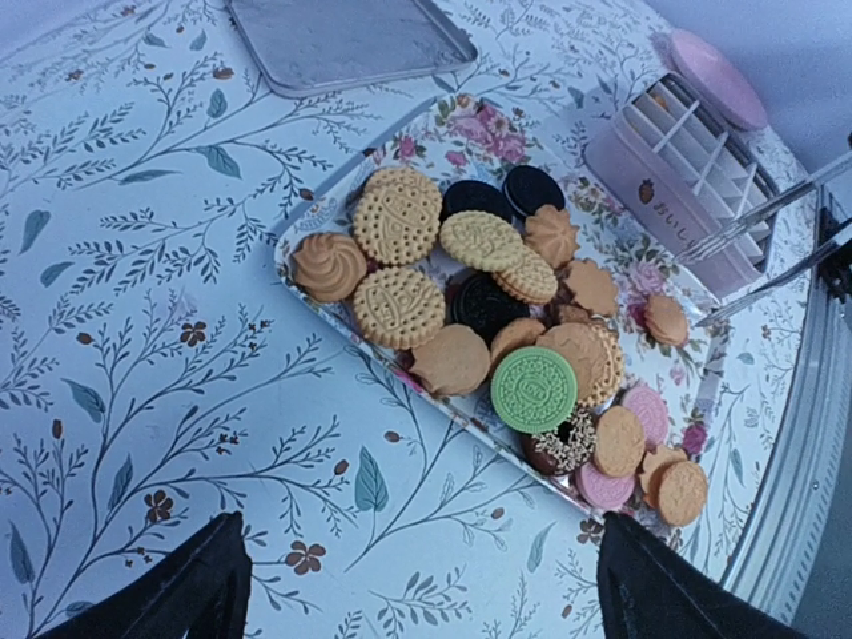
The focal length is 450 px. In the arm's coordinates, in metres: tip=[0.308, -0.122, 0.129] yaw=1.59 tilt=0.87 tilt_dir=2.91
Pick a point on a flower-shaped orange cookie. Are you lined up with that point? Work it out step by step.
Flower-shaped orange cookie: at (551, 233)
Going straight down, the gripper lands at: (350, 512)
Gap right in the image ≈ 0.118 m
Gap up in the image ≈ 0.166 m
Image right, in the arm's axes = (cos(yaw), sin(yaw)) = (cos(1.59), sin(1.59)) = (-0.019, 1.000)
Image up, in the arm's axes = (-sin(yaw), cos(yaw)) = (-1.000, -0.019)
Move = gap right * image right + gap up * image up = 0.118 * (-0.019, 1.000) + 0.166 * (-1.000, -0.019) = (-0.168, 0.115) m
Goal = tip + move = (0.308, -0.122) + (-0.168, 0.115) = (0.140, -0.007) m
Distance to move = sqrt((-0.168)^2 + 0.115^2) = 0.204 m
Lined up (within 0.02 m)? 0.204 >= 0.02, so no
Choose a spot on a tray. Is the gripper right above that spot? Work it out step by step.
Tray: at (462, 139)
Going straight down, the gripper lands at: (350, 512)
Gap right in the image ≈ 0.068 m
Gap up in the image ≈ 0.250 m
Image right, in the arm's axes = (cos(yaw), sin(yaw)) = (cos(1.59), sin(1.59)) = (-0.019, 1.000)
Image up, in the arm's axes = (-sin(yaw), cos(yaw)) = (-1.000, -0.019)
Move = gap right * image right + gap up * image up = 0.068 * (-0.019, 1.000) + 0.250 * (-1.000, -0.019) = (-0.251, 0.063) m
Goal = tip + move = (0.308, -0.122) + (-0.251, 0.063) = (0.057, -0.059) m
Distance to move = sqrt((-0.251)^2 + 0.063^2) = 0.259 m
Lined up (within 0.02 m)? 0.259 >= 0.02, so no
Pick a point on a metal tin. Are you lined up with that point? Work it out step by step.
Metal tin: at (329, 45)
Going straight down, the gripper lands at: (350, 512)
Gap right in the image ≈ -0.042 m
Gap up in the image ≈ 0.334 m
Image right, in the arm's axes = (cos(yaw), sin(yaw)) = (cos(1.59), sin(1.59)) = (-0.019, 1.000)
Image up, in the arm's axes = (-sin(yaw), cos(yaw)) = (-1.000, -0.019)
Move = gap right * image right + gap up * image up = -0.042 * (-0.019, 1.000) + 0.334 * (-1.000, -0.019) = (-0.333, -0.048) m
Goal = tip + move = (0.308, -0.122) + (-0.333, -0.048) = (-0.025, -0.170) m
Distance to move = sqrt((-0.333)^2 + (-0.048)^2) = 0.336 m
Lined up (within 0.02 m)? 0.336 >= 0.02, so no
